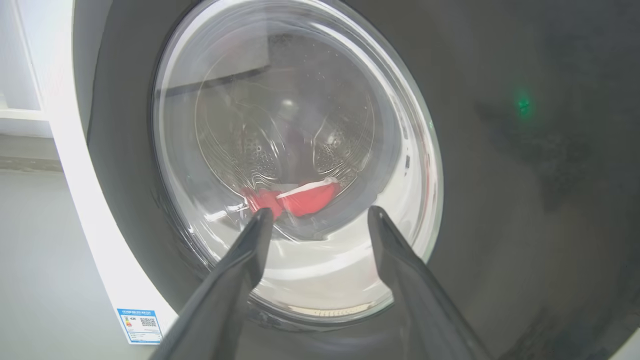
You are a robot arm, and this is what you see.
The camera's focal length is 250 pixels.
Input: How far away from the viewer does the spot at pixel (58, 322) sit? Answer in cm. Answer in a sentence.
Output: It's 54.4 cm away.
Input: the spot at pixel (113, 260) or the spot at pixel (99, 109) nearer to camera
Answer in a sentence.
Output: The spot at pixel (99, 109) is nearer the lens.
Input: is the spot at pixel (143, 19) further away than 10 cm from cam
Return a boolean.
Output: True
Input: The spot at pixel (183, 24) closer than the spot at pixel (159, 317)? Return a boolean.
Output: True
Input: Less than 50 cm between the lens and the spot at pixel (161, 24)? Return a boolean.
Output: True
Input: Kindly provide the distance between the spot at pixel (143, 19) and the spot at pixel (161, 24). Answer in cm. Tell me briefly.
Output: 1.7 cm
